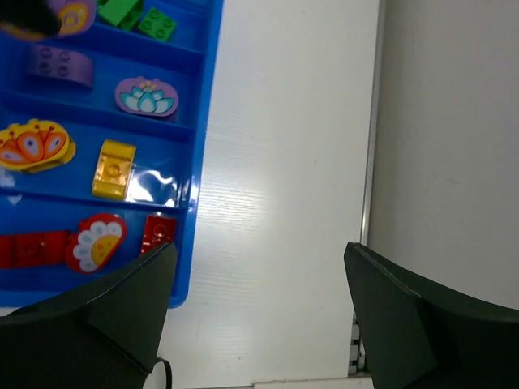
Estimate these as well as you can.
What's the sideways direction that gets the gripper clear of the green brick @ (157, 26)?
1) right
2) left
1) right
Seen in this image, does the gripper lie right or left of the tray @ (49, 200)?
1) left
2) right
2) right
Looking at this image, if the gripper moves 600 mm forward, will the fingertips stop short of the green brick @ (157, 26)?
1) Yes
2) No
2) No
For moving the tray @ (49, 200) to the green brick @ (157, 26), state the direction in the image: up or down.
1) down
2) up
2) up
